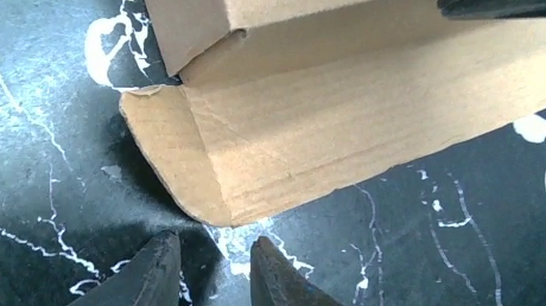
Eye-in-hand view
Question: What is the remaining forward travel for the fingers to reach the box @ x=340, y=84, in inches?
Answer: Depth-wise, along the approach, the box @ x=340, y=84 lies in front of the fingers by 2.4 in.

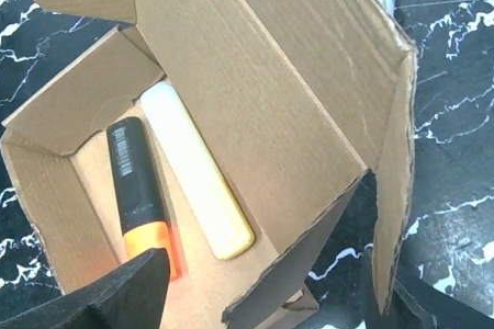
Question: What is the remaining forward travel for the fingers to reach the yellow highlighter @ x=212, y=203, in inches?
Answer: Depth-wise, along the approach, the yellow highlighter @ x=212, y=203 lies in front of the fingers by 3.3 in.

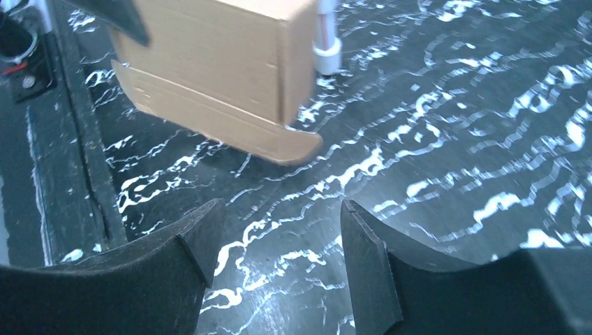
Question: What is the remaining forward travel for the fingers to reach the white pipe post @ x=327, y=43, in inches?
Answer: Depth-wise, along the approach, the white pipe post @ x=327, y=43 lies in front of the fingers by 9.9 in.

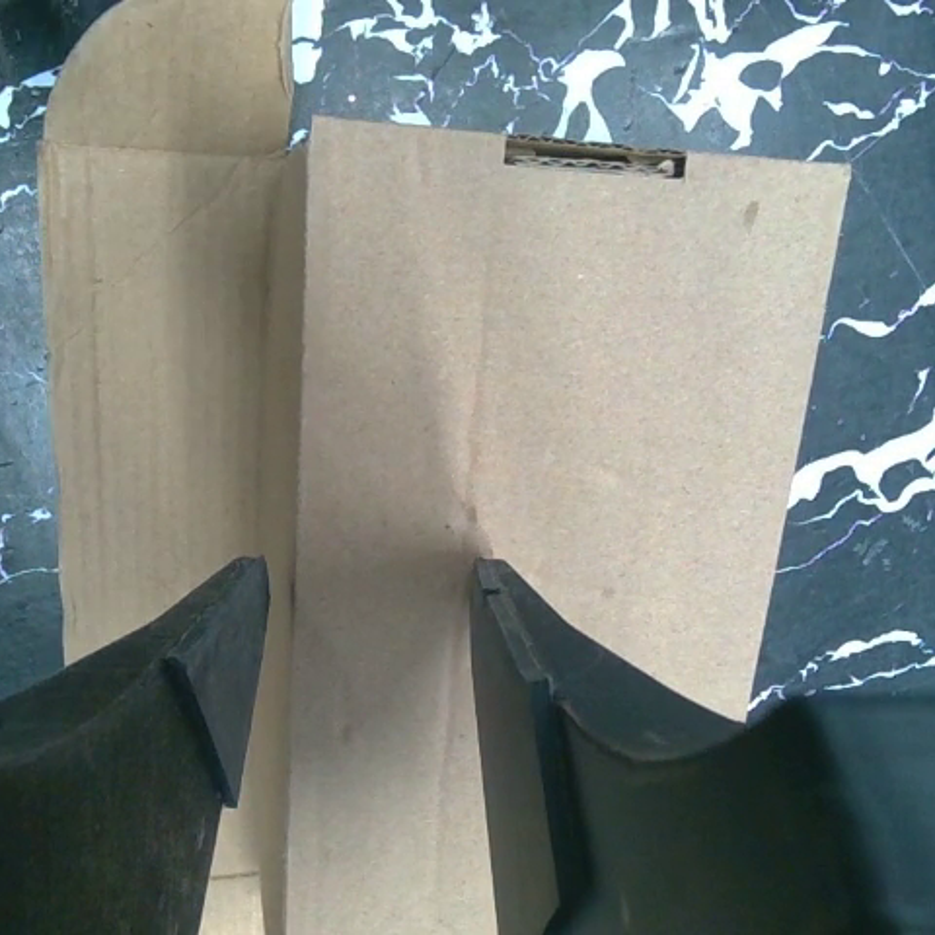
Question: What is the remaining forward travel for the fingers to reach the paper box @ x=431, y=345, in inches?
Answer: Depth-wise, along the approach, the paper box @ x=431, y=345 lies in front of the fingers by 0.9 in.

